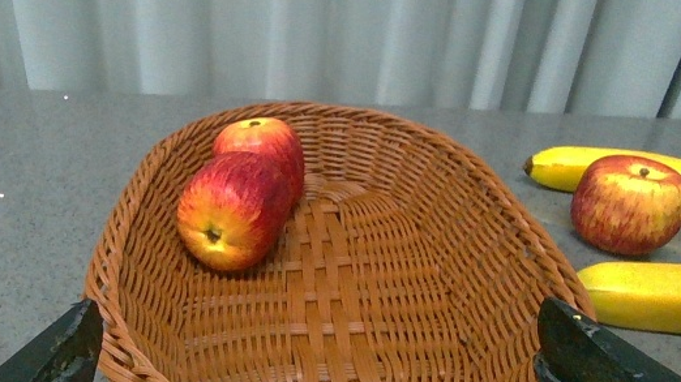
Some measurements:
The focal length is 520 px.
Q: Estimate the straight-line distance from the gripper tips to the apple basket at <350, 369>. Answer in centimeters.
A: 18.0 centimeters.
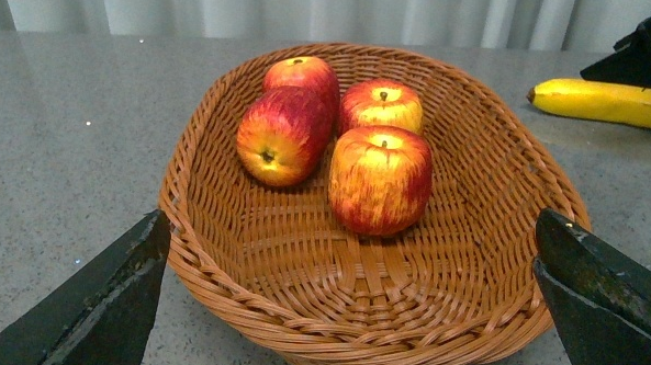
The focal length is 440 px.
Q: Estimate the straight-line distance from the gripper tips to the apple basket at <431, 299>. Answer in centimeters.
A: 17.4 centimeters.
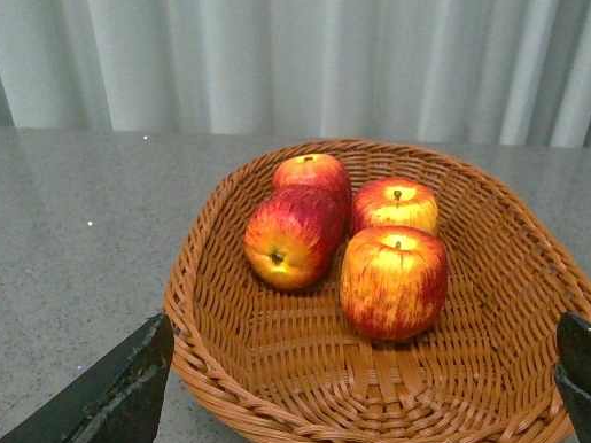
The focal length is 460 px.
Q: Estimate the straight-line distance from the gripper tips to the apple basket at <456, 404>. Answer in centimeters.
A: 17.8 centimeters.
